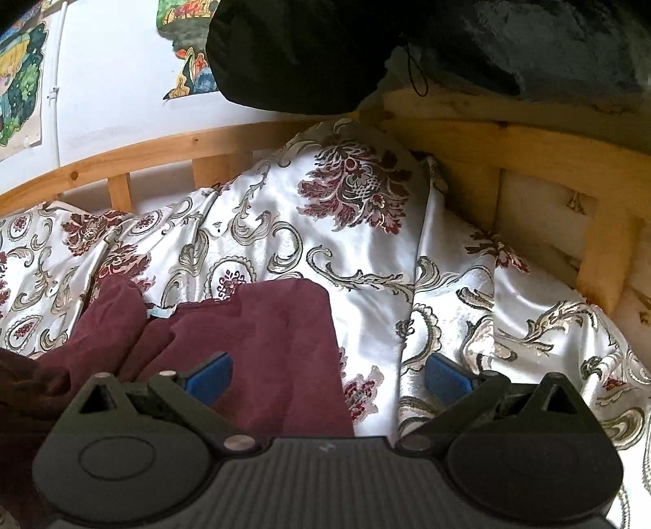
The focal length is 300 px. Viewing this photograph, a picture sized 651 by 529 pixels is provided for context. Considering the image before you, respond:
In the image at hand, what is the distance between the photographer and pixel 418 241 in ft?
0.994

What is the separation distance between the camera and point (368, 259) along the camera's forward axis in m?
0.288

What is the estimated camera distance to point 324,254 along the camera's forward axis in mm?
297

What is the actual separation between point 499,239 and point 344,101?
239 mm

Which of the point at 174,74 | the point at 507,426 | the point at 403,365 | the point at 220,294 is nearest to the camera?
the point at 507,426

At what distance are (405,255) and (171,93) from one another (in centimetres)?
57.0

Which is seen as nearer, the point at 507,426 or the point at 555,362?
the point at 507,426

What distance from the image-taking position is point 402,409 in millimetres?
135

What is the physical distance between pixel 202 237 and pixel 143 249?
90 mm

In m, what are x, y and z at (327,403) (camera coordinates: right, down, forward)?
(-0.001, 0.068, 0.161)

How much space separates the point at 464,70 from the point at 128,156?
566mm

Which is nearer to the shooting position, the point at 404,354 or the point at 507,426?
the point at 507,426

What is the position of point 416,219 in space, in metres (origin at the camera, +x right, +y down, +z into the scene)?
(0.098, -0.072, 0.326)

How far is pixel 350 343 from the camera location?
196 mm

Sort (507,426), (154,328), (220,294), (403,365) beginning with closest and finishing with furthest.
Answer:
(507,426) → (403,365) → (154,328) → (220,294)

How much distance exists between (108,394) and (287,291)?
18.2 centimetres

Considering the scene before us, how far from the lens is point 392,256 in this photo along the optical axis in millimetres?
292

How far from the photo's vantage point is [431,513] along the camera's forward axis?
0.037 meters

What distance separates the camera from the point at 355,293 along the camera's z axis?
25.2 centimetres

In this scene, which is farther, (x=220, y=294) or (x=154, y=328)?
(x=220, y=294)

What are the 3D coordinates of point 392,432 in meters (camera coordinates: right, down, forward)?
(0.031, 0.074, 0.136)

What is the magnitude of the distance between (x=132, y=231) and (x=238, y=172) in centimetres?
22.5

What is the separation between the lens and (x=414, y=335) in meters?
0.176
